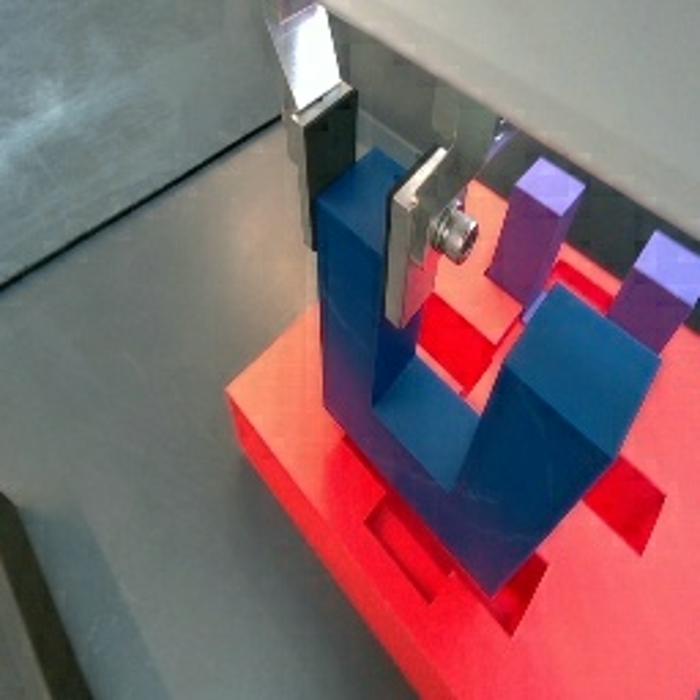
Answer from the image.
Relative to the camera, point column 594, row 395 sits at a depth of 107 millimeters.
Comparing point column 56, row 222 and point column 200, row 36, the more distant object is point column 200, row 36.
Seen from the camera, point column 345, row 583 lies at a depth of 230 millimeters.
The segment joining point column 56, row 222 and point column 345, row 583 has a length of 325 millimeters.
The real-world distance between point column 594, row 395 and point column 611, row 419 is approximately 6 millimeters.
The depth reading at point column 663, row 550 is 203 millimeters.
